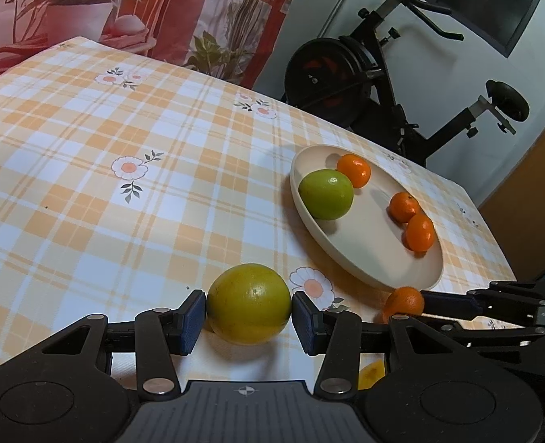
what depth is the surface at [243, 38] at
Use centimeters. Close to 79.0 centimeters.
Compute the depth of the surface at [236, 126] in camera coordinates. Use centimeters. The camera is 34.0 centimeters from the surface at [236, 126].
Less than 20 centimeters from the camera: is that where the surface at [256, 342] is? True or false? true
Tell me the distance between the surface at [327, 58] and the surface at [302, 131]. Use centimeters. It comes to 107.4 centimeters.
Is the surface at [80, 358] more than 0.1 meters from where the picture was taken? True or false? false
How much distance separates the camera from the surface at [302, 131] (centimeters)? Roughly 40.4 centimeters from the viewpoint.
